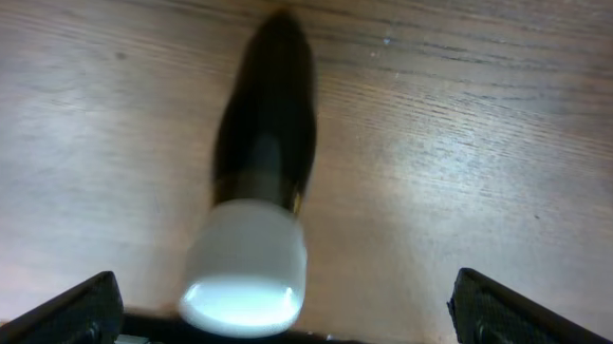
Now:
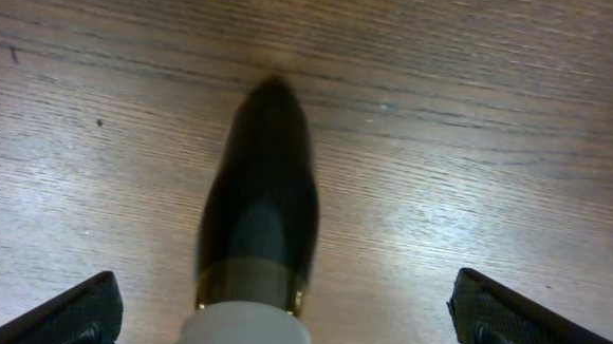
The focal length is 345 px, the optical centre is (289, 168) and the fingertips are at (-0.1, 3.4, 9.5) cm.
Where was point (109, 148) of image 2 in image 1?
[129, 80]
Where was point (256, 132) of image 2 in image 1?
[263, 65]
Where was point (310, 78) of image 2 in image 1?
[316, 12]
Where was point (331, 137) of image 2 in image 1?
[335, 71]
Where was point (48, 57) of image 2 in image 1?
out of view
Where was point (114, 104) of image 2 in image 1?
[132, 38]
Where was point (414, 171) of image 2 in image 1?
[415, 105]
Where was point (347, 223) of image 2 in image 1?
[350, 153]
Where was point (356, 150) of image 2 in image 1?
[360, 83]
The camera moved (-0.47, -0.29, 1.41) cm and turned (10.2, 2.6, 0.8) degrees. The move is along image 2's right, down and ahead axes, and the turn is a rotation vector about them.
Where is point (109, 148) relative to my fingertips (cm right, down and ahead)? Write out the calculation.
Same point in image 1: (129, 80)
Lens distortion: small
With the camera's turn undone = (129, 80) rotated by (-10.2, -2.6, -0.8) degrees = (114, 144)
Disparity in x = 114 - 109 = 5 px, too small to triangulate
Depth ≈ 15.7 cm
Right of the camera = (x - centre x) × depth / focal length = (109 - 289) × 15.7 / 345 = -8.2 cm
Down from the camera = (y - centre y) × depth / focal length = (148 - 168) × 15.7 / 345 = -0.9 cm
Offset = (right, down, depth) - fingertips = (-8.2, -0.9, 15.7) - (-0.1, 3.4, 9.5) = (-8.1, -4.3, 6.2) cm
Between the fingers? no
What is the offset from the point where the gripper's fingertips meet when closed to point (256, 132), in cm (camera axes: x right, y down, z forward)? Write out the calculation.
Same point in image 1: (263, 65)
Lens distortion: small
With the camera's turn undone = (263, 65) rotated by (-10.2, -2.6, -0.8) degrees = (247, 129)
Disparity in x = 247 - 256 = -9 px, too small to triangulate
Depth ≈ 13.7 cm
Right of the camera = (x - centre x) × depth / focal length = (256 - 289) × 13.7 / 345 = -1.3 cm
Down from the camera = (y - centre y) × depth / focal length = (132 - 168) × 13.7 / 345 = -1.4 cm
Offset = (right, down, depth) - fingertips = (-1.3, -1.4, 13.7) - (-0.1, 3.4, 9.5) = (-1.2, -4.8, 4.2) cm
Between the fingers? no
